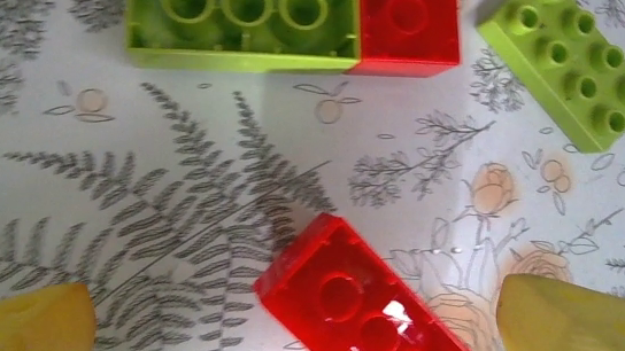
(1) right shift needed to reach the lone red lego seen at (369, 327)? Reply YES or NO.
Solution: YES
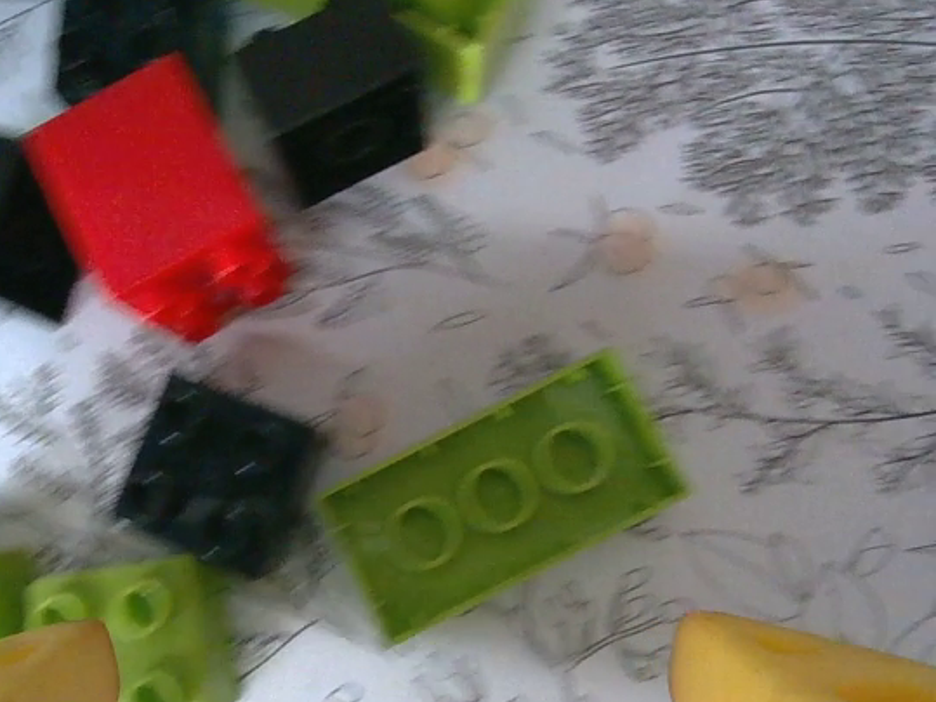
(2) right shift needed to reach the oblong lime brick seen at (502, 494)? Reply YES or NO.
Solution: YES
